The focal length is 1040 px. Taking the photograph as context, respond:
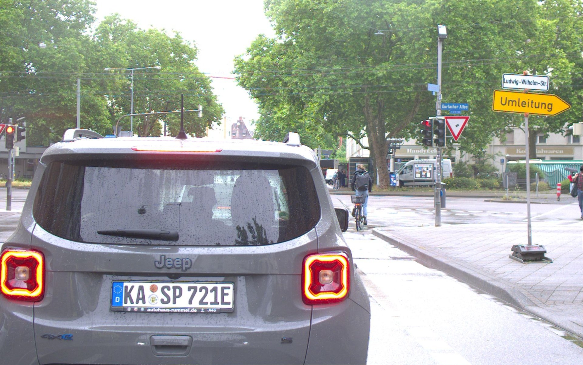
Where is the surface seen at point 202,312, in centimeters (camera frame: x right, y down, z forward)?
(-37, 56, 441)

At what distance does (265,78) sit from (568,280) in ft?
200

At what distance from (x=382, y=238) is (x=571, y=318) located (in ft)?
42.3

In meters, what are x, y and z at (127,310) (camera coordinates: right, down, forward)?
(-0.68, 0.55, 4.37)

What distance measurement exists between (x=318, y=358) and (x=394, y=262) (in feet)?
45.8

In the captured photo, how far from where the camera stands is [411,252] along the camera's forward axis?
67.7ft

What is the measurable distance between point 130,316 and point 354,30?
68808 millimetres

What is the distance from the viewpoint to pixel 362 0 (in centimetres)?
7167

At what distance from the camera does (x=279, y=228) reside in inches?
174

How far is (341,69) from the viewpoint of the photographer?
233 feet

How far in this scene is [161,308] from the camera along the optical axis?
441cm

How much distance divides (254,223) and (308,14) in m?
68.0

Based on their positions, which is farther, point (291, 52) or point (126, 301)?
point (291, 52)

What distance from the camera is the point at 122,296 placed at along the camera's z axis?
440 centimetres

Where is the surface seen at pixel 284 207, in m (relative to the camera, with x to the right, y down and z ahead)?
(-0.02, 0.12, 4.48)

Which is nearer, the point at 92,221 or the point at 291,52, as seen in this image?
the point at 92,221

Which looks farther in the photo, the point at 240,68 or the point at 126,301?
the point at 240,68

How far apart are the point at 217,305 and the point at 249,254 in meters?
0.27

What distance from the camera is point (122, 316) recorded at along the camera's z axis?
4.38 m

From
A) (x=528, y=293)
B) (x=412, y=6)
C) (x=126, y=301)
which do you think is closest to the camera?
(x=126, y=301)

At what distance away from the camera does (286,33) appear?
76.5 m

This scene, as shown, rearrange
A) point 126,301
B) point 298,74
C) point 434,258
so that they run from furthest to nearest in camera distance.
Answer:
point 298,74 > point 434,258 > point 126,301

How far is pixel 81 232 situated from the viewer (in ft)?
14.3
